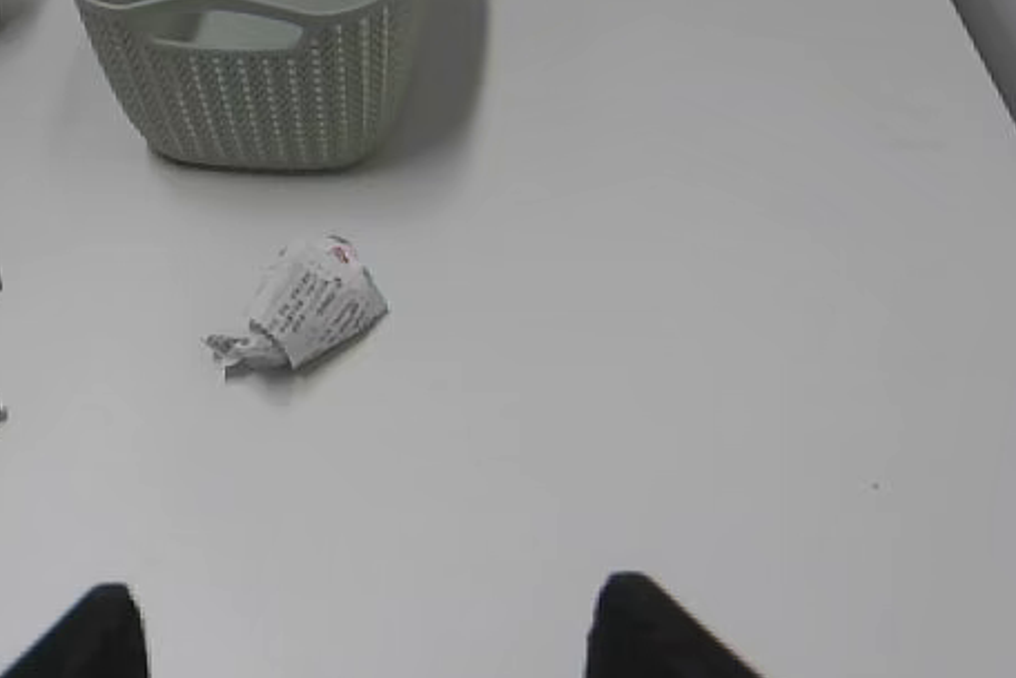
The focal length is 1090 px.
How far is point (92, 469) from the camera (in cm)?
41.3
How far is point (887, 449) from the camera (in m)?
0.399
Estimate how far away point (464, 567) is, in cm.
37.9
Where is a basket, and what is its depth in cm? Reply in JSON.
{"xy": [250, 54], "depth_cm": 45.4}
